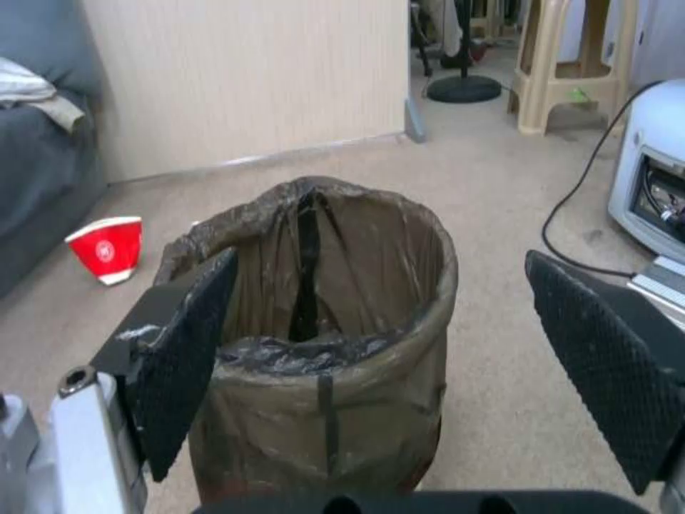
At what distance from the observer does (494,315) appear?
0.625 metres

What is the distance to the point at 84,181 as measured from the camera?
1099 mm

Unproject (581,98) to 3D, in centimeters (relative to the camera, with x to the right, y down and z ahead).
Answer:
(84.6, -43.0, 124.3)

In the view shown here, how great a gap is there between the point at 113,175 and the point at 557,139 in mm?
1634

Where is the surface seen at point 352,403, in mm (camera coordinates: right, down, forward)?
(6, 76, 247)

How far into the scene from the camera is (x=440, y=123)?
4.972 ft

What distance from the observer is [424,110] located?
1.687 meters

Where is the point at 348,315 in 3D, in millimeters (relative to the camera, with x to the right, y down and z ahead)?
(6, 55, 467)

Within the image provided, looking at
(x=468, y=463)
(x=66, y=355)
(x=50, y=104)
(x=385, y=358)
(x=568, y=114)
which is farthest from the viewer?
(x=568, y=114)

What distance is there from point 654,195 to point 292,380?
2.685ft

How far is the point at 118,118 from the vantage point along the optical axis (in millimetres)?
1231

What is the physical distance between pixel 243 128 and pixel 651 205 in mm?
1215

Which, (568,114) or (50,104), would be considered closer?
(50,104)

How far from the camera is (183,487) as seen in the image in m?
0.445

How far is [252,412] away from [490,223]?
2.520ft

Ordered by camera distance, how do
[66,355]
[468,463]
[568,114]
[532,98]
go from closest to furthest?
[468,463]
[66,355]
[532,98]
[568,114]

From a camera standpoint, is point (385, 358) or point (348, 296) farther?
point (348, 296)

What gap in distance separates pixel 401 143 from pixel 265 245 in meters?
1.067

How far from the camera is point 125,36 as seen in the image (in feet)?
3.786

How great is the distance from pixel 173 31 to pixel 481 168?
3.565 ft

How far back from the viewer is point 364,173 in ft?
3.867

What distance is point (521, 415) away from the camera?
0.470 metres

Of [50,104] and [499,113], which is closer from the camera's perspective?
[50,104]
